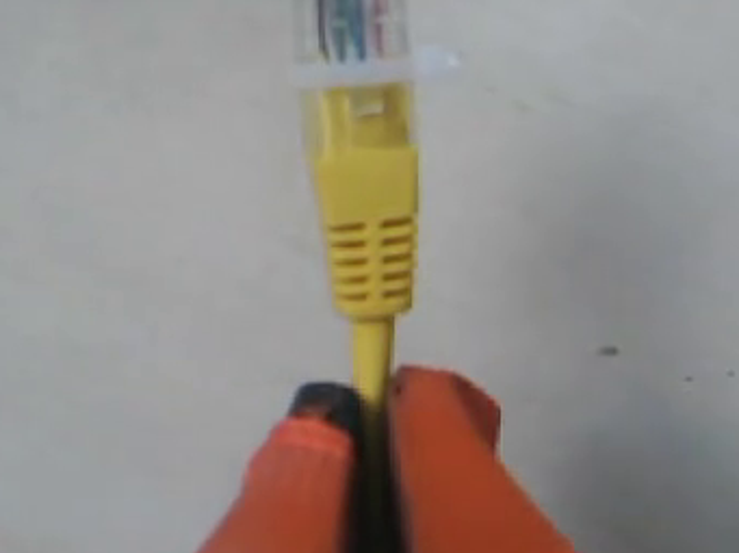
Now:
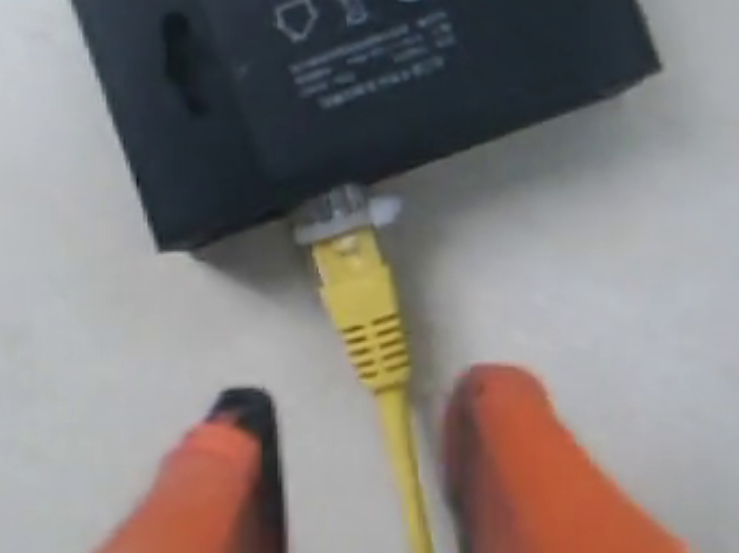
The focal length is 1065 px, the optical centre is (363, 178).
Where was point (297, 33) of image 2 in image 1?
out of view
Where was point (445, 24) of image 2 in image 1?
out of view
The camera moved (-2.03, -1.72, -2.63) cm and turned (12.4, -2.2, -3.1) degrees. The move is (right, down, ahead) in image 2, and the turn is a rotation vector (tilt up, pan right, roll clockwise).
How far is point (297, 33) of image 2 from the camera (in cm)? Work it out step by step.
Same point in image 1: out of view, so can't triangulate
Depth by eye: about 16.6 cm
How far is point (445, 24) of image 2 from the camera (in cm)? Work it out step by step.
Same point in image 1: out of view, so can't triangulate
Depth by eye: about 16.6 cm
